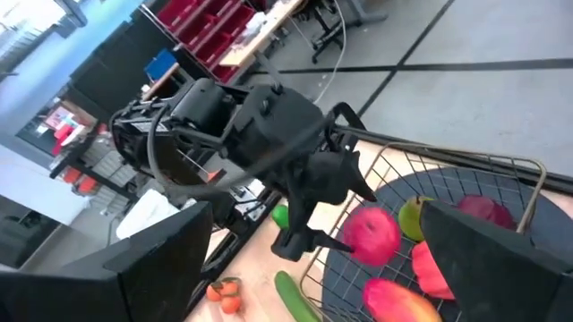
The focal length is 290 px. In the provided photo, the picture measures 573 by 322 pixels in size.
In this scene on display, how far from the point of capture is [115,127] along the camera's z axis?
43.0cm

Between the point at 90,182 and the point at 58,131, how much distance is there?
86.5 cm

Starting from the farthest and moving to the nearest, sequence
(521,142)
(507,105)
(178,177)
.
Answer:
(507,105) > (521,142) > (178,177)

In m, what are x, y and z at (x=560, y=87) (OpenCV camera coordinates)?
(1.282, -0.355, 1.351)

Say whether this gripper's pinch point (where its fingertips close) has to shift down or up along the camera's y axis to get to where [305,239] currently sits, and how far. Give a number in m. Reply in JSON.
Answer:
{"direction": "down", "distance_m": 0.068}

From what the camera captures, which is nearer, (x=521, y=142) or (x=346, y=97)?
(x=521, y=142)

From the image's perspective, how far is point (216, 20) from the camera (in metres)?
3.996

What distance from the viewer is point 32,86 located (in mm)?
3962

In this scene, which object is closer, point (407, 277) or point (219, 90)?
point (219, 90)

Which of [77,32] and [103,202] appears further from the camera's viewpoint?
[77,32]

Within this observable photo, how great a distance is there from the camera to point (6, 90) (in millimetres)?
3880

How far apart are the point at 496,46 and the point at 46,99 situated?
5247 mm

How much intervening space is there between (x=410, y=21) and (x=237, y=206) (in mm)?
2498

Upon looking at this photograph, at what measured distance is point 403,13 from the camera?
8.854 feet

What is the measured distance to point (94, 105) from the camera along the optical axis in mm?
3869

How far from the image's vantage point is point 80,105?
380.6cm

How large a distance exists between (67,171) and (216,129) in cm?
252.9

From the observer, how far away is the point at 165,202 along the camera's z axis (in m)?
2.312

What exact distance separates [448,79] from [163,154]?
1.889m

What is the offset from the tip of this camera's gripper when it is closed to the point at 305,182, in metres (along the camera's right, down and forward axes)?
(0.009, 0.004, 0.207)

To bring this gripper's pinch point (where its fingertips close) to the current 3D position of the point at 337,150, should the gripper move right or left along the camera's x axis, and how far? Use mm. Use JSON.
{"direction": "right", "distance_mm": 53}

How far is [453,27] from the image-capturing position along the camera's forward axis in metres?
2.113

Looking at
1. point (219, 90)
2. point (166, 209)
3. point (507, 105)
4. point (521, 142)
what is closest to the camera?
point (219, 90)

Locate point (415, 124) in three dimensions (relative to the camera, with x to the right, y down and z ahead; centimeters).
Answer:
(79.2, -23.3, 178.0)

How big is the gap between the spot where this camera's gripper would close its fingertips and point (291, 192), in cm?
22.4

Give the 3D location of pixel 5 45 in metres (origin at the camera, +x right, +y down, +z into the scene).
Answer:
(-3.463, -1.444, 3.541)

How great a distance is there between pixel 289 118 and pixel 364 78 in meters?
2.391
